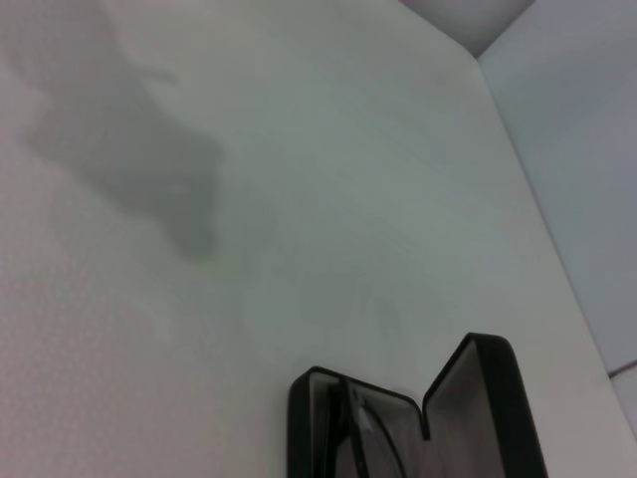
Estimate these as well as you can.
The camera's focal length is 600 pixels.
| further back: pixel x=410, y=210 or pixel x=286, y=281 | pixel x=410, y=210 |
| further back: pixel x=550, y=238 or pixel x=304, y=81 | pixel x=550, y=238 |
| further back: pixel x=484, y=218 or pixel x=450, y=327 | pixel x=484, y=218 |
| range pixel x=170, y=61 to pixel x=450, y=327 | 222 mm |
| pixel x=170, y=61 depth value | 333 mm |
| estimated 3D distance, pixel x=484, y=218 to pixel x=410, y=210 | 90 mm |
